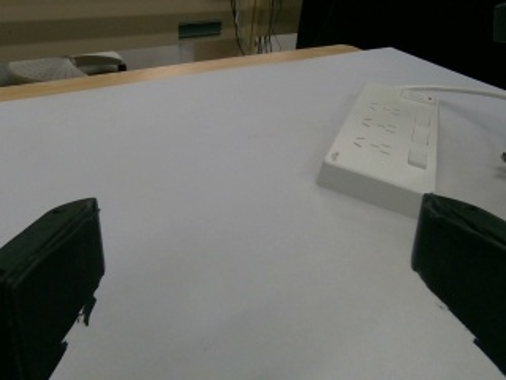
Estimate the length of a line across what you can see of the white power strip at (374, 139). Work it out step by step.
Actual span ≈ 8.1 cm
Opposite edges: (342, 129), (435, 160)
Span in the image = √((435 − 342)² + (160 − 129)²) = 98 px
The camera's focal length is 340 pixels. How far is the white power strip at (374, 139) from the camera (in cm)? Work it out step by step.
Distance = focal length × actual span / span in the image = 340 × 8.1 / 98 = 28.1 cm
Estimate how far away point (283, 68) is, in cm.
51.4
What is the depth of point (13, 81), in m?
1.699
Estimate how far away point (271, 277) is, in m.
0.215
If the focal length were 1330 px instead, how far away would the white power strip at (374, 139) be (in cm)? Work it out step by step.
Distance = focal length × actual span / span in the image = 1330 × 8.1 / 98 = 109.9 cm
